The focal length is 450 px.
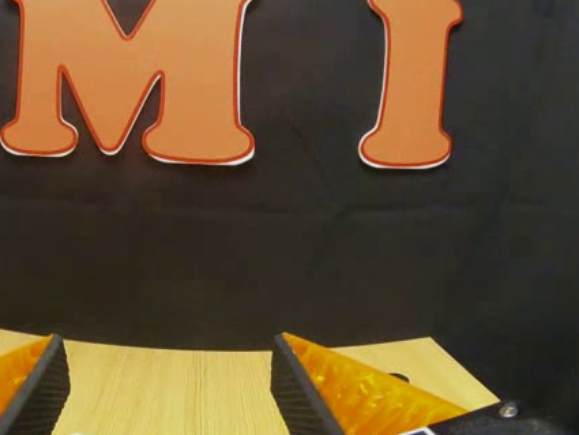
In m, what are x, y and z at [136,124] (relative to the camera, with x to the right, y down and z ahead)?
(-0.202, -0.140, 0.546)

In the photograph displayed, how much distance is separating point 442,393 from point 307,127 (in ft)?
1.713

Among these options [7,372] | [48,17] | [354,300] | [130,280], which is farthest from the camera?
[354,300]

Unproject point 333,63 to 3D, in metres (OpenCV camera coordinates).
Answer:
(0.069, -0.236, 0.575)

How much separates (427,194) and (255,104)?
31.5cm

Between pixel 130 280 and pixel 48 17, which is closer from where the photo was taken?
pixel 48 17

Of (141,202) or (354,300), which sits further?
(354,300)

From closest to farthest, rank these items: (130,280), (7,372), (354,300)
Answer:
(7,372), (130,280), (354,300)

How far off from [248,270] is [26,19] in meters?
0.535

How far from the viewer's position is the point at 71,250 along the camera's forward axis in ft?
1.978

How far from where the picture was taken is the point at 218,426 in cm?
54.1

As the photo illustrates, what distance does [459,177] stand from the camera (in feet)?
2.225

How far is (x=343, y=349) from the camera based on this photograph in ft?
2.506

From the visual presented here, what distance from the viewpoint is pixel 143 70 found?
0.521 meters

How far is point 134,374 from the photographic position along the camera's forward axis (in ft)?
2.048

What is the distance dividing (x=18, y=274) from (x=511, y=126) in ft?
2.838

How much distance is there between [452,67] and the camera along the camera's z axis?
0.617 metres

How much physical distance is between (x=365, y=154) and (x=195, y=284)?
1.102ft

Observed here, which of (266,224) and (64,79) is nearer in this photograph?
(64,79)

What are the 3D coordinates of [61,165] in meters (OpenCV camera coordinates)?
(-0.317, -0.078, 0.550)

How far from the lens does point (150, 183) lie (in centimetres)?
58.3

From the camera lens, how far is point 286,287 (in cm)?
69.1

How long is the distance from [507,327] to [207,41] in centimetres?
83.8
